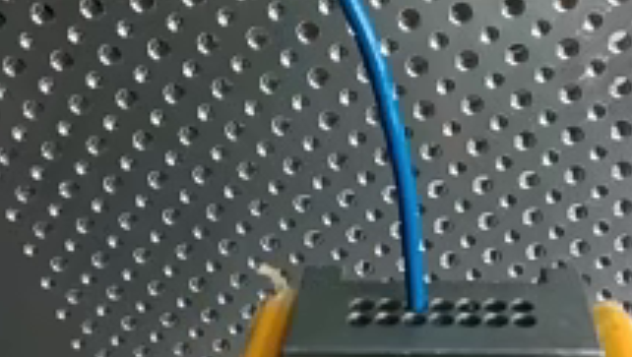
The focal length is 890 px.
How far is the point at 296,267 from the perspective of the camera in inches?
16.55

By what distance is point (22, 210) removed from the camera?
16.55 inches

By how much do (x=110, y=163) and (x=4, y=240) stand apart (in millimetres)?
72

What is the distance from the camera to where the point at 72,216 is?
16.50 inches

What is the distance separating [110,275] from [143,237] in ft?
0.100

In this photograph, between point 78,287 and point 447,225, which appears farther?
point 78,287

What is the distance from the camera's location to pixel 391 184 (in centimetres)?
38.7

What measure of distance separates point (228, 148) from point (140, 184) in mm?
45

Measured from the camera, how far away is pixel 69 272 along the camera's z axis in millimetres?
438

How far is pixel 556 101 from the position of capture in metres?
0.355

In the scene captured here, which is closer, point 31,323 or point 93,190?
point 93,190

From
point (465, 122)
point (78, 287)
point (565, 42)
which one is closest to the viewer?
point (565, 42)

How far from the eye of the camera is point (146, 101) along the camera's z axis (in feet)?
1.245

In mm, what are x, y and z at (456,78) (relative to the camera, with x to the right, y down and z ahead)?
(56, -41, 355)

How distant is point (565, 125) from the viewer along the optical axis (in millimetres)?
361

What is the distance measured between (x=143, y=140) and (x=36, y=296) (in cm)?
10.9

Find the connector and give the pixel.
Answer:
(438, 328)

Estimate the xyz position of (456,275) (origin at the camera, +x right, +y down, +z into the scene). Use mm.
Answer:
(65, 46, 411)
